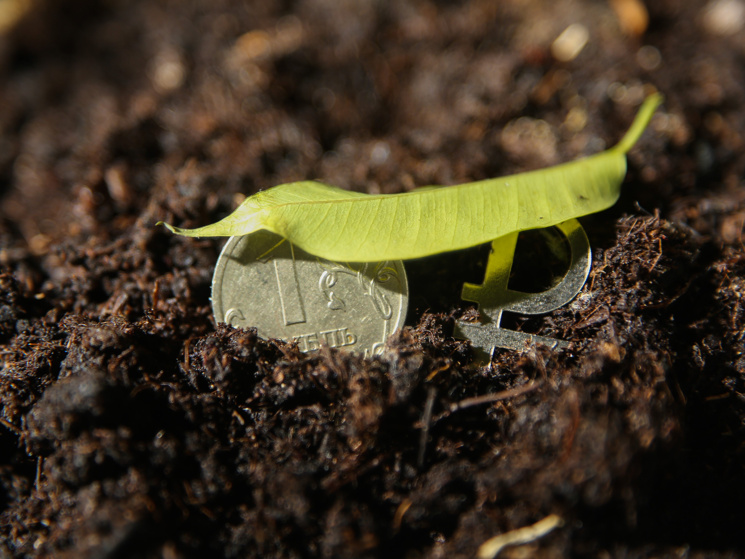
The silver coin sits 60 mm from the camera.
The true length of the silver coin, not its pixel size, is 21 mm.
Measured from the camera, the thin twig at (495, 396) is 53 mm away.
